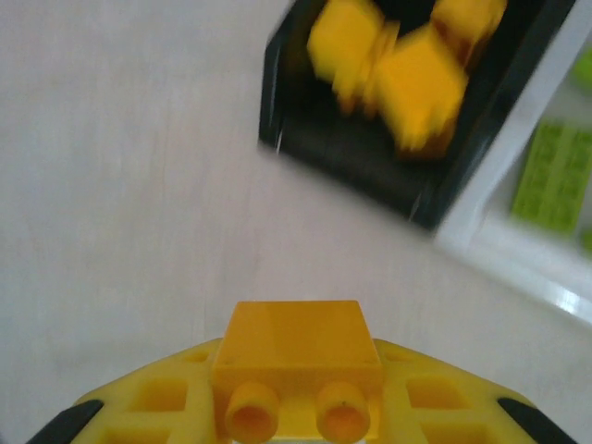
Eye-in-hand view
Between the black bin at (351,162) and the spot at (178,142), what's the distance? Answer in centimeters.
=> 15.0 cm
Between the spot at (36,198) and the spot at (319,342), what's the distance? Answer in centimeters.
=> 33.3 cm
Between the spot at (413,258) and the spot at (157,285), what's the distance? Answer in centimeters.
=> 18.2 cm
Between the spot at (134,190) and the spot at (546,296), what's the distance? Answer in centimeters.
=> 28.1 cm
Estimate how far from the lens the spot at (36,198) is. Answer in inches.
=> 12.3 in
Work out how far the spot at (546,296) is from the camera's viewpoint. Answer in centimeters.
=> 17.7 cm
